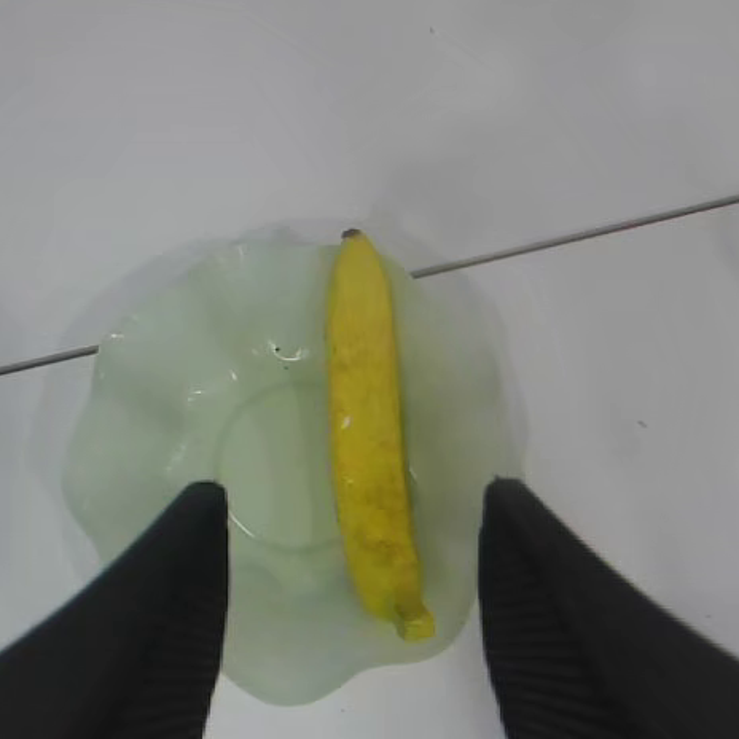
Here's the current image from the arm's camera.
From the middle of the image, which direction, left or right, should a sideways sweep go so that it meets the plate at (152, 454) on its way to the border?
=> left
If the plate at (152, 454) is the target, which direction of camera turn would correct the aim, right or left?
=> left
